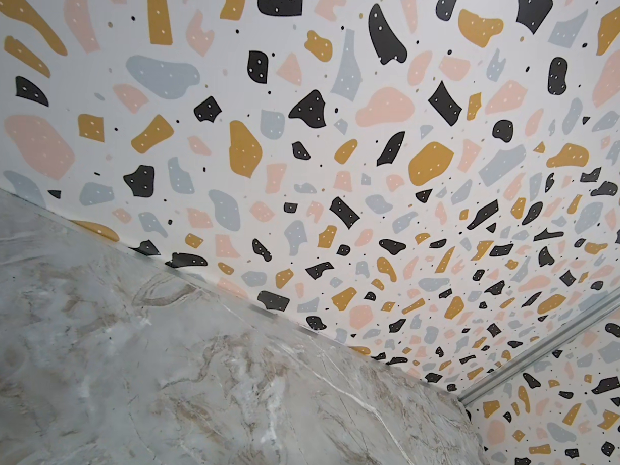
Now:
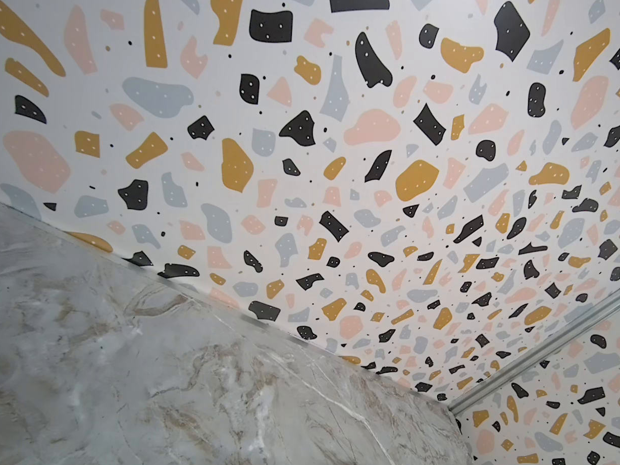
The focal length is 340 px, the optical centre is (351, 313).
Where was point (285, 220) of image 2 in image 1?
[294, 206]
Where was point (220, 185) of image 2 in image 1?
[228, 170]
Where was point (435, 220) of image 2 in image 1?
[448, 206]
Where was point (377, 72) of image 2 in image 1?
[391, 48]
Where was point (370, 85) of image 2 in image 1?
[383, 62]
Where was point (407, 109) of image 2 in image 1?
[421, 87]
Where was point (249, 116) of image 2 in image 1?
[257, 96]
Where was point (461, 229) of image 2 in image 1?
[475, 215]
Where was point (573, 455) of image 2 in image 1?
[586, 446]
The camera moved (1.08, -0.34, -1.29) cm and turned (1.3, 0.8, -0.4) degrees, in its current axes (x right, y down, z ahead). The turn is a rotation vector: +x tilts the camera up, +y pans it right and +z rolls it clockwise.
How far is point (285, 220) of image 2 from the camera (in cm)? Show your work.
In image 1: (294, 206)
Lens distortion: small, but non-square pixels can throw off triangulation
Depth by eye ≈ 50.0 cm
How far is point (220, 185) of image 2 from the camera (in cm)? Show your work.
In image 1: (228, 170)
Lens distortion: small, but non-square pixels can throw off triangulation
Depth by eye ≈ 44.4 cm
